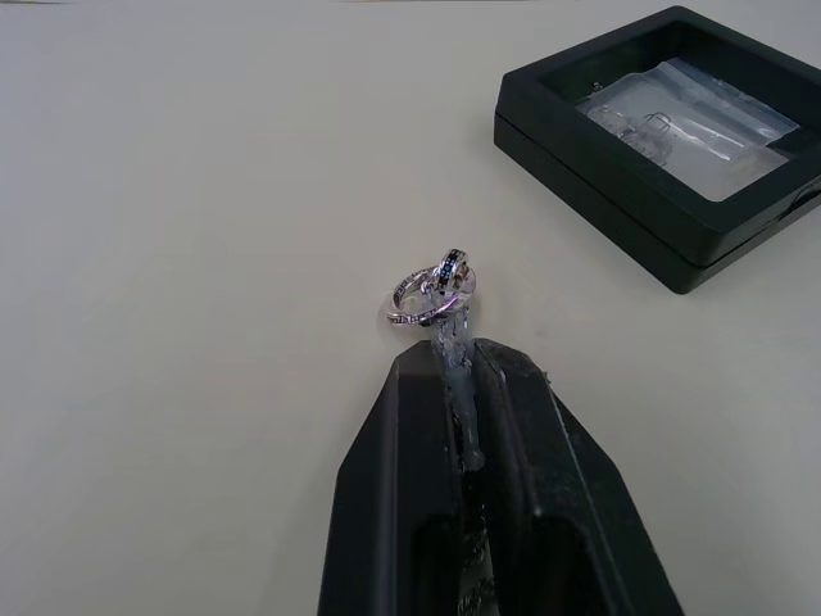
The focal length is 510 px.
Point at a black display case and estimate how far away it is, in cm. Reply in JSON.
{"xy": [685, 236], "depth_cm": 10.5}
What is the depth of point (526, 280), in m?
0.118
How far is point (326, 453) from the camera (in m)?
0.094
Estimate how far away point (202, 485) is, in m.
0.092
